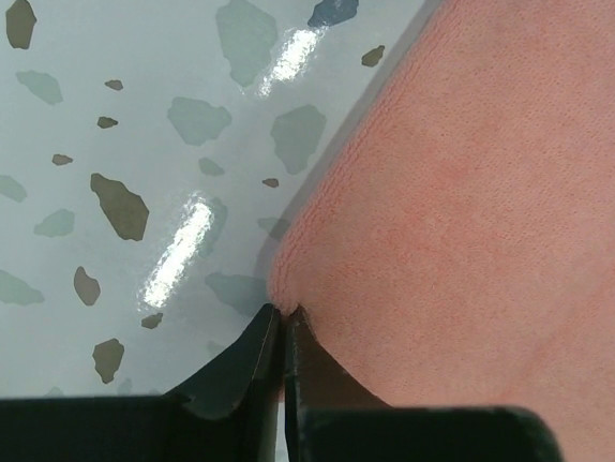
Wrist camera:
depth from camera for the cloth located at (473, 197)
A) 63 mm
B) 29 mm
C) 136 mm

C

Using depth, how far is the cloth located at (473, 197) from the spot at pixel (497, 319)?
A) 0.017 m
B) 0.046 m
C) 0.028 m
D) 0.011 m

B

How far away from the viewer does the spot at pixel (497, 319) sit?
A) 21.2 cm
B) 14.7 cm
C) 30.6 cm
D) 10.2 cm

B

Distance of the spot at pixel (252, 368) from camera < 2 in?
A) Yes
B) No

B

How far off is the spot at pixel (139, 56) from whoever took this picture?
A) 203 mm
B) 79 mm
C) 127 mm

C

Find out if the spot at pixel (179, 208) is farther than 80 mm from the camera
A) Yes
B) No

A

